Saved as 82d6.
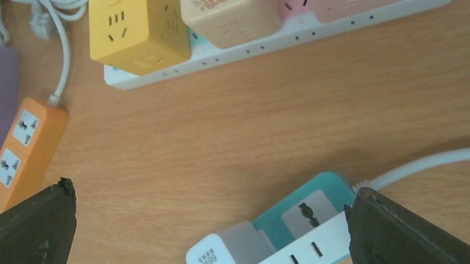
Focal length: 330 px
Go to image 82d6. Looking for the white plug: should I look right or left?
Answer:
right
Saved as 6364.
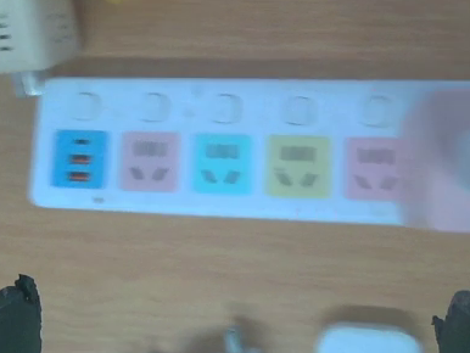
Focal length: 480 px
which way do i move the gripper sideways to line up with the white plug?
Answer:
left
